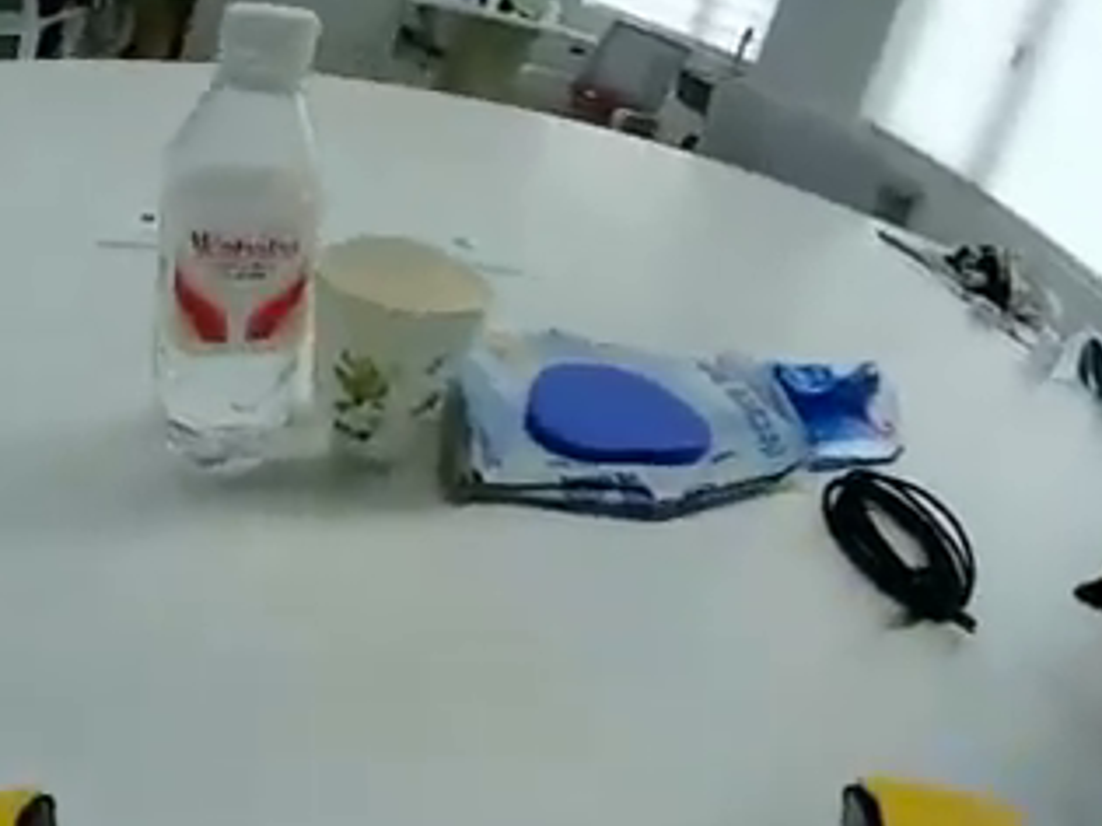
**Question:** If one person said the paper cup is left of the blue wipes pack and another said the blue wipes pack is left of the paper cup, which claim would be right, the second claim or the first claim?
**Answer:** the first claim

**Question:** If the wrist rolled 180 degrees so the camera is upside down, would the blue wipes pack show up to the left or right of the paper cup?
**Answer:** left

